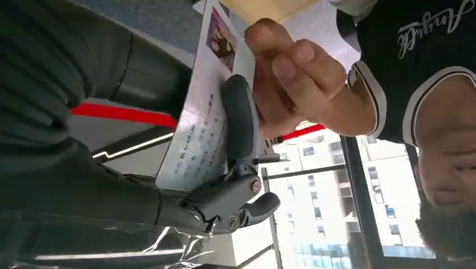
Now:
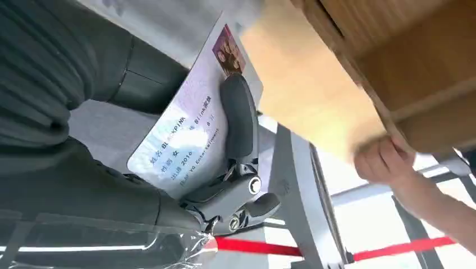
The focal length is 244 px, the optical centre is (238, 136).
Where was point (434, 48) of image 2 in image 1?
out of view
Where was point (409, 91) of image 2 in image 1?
out of view
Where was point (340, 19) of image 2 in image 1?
out of view
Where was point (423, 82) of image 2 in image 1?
out of view
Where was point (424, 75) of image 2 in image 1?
out of view
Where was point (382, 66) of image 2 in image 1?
out of view
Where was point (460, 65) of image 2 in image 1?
out of view
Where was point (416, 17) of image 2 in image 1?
out of view
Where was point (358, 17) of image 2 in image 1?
out of view
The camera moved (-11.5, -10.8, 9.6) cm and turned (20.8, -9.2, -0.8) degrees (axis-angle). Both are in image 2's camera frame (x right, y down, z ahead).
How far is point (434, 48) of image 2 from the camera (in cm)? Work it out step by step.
In image 1: out of view, so can't triangulate
Depth ≈ 12.8 cm
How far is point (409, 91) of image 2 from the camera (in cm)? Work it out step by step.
In image 1: out of view, so can't triangulate
Depth ≈ 13.0 cm
